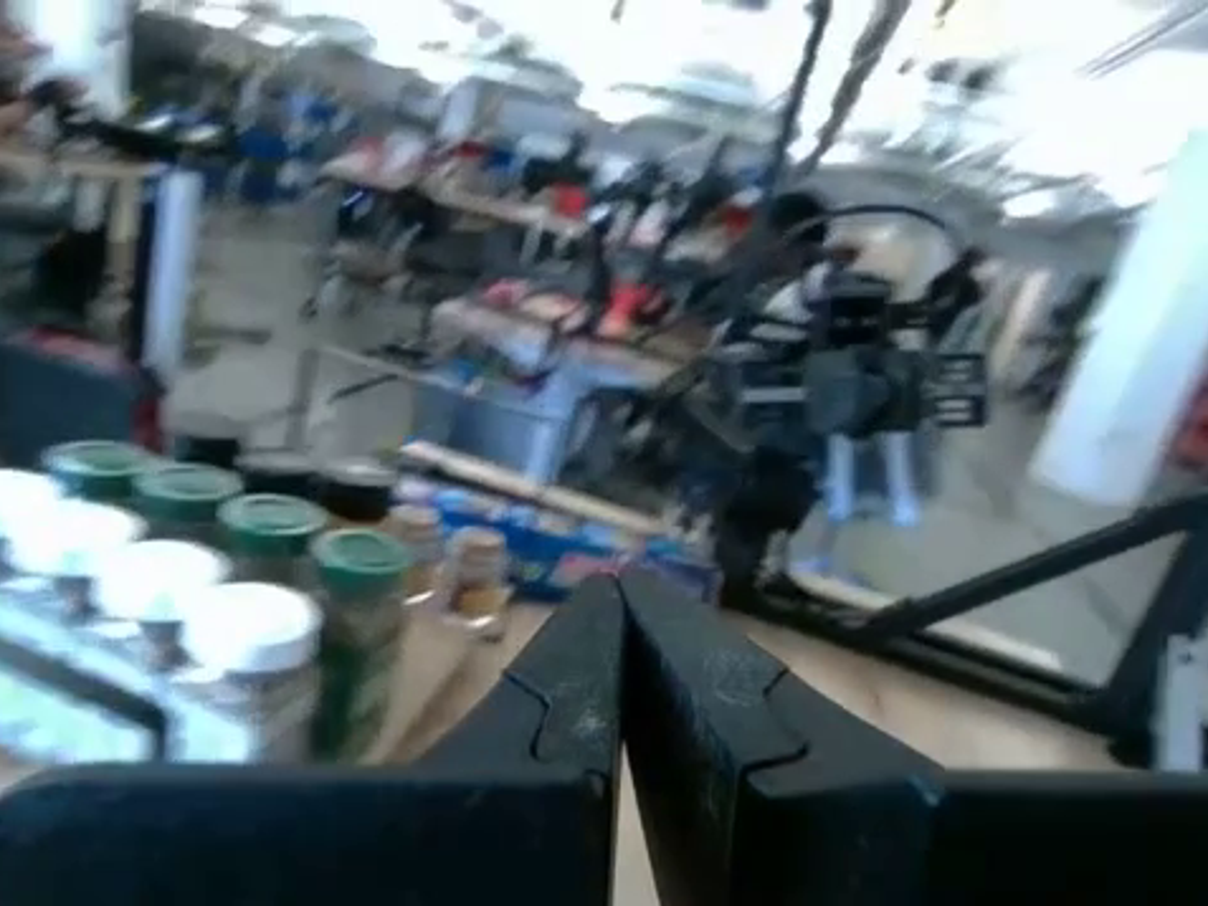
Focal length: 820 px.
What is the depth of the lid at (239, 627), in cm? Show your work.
Real span ≈ 4.3 cm
Edges: (186, 627), (320, 627)
Span in pixels = 320 - 186 = 134 px
Distance = focal length · real span / span in pixels = 820 · 4.3 / 134 = 26.3 cm
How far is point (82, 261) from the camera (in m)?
3.321
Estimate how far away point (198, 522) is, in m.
0.348
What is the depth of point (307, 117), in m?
4.145
